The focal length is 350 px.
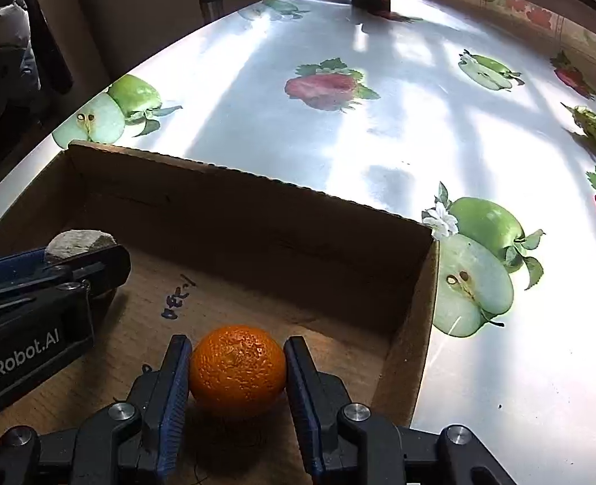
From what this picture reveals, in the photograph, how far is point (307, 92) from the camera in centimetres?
25.2

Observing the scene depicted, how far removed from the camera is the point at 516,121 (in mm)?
240

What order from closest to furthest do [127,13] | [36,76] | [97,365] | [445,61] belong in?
1. [97,365]
2. [445,61]
3. [36,76]
4. [127,13]

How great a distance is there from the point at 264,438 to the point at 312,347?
0.136 feet

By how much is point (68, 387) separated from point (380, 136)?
0.746ft

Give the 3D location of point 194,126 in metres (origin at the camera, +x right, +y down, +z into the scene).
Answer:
(-0.071, -0.084, 0.230)

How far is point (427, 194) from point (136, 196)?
0.16m

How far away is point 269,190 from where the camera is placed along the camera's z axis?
0.14 m

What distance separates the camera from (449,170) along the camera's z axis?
20.1cm

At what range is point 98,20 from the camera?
132.1 cm

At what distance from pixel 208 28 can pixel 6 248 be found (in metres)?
0.28

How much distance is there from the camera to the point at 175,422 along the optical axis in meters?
0.08

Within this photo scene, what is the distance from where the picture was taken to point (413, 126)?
0.23 m

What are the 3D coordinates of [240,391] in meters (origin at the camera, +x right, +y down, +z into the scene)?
(-0.016, 0.045, 0.097)

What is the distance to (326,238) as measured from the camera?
0.15 meters

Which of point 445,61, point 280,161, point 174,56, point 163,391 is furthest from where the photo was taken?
point 445,61

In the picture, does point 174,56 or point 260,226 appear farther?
point 174,56

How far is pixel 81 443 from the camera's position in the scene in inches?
2.18

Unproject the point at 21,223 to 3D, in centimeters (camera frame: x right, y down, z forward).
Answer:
(-15.1, -1.2, 14.7)

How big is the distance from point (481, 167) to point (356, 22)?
0.27 metres

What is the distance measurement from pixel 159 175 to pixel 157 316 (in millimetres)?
68

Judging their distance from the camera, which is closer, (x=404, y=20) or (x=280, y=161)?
(x=280, y=161)

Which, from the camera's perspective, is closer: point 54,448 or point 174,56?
point 54,448
